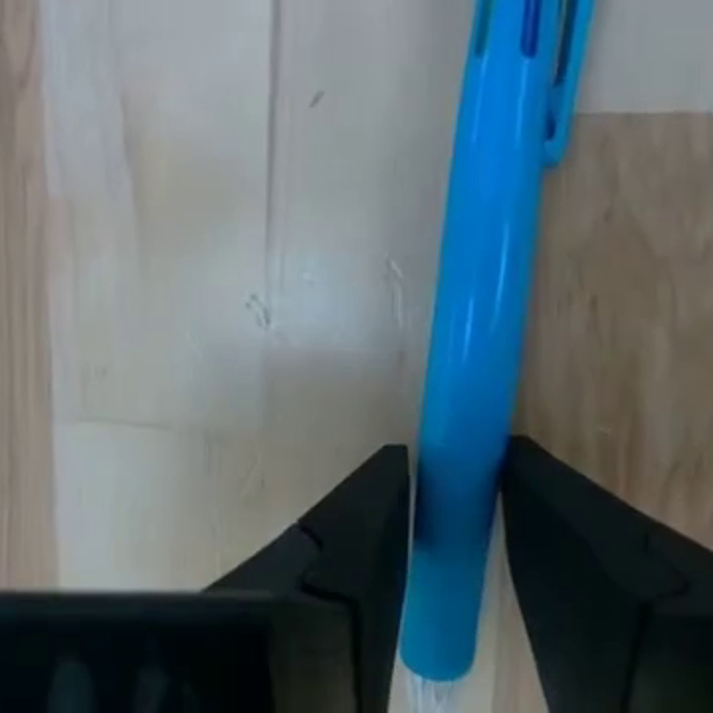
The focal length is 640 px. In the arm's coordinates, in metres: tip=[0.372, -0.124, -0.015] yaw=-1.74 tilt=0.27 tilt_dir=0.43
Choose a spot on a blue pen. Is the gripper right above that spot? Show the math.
Blue pen: pixel (547, 58)
Spot straight below the gripper: (460, 474)
Offset right in the image ≈ 0.011 m
Offset up in the image ≈ 0.061 m
Image right, in the arm's axes = (cos(yaw), sin(yaw)) = (cos(-1.74), sin(-1.74)) = (-0.168, -0.986)
Image up, in the arm's axes = (-sin(yaw), cos(yaw)) = (0.986, -0.168)
Move = offset right × image right + offset up × image up = 0.011 × (-0.168, -0.986) + 0.061 × (0.986, -0.168) = (0.058, -0.021) m
Goal = tip + move = (0.372, -0.124) + (0.058, -0.021) = (0.430, -0.145) m
Distance to move = √(0.058² + (-0.021)²) = 0.062 m
Lined up (within 0.02 m)? 0.062 ≥ 0.02, so no
